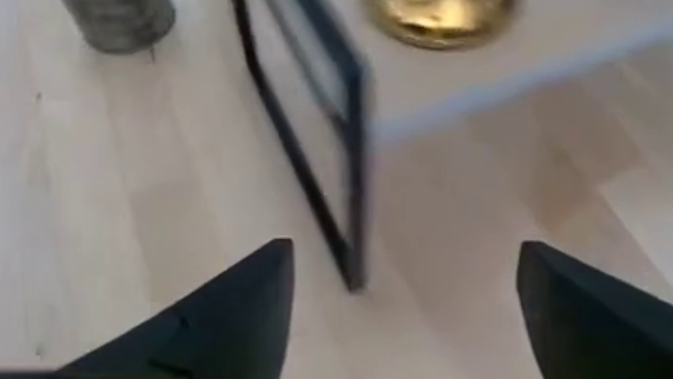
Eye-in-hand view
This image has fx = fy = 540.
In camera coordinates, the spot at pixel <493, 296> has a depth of 31.2 cm.
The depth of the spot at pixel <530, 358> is 29.3 cm.
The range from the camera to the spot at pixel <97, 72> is 42.4 cm.
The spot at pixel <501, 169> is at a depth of 35.6 cm.
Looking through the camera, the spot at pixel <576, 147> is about 36.1 cm away.
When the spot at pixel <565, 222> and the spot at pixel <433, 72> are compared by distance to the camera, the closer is the spot at pixel <433, 72>.
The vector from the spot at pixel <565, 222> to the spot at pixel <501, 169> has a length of 5.3 cm.
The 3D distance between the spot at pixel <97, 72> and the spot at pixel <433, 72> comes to 31.1 cm.
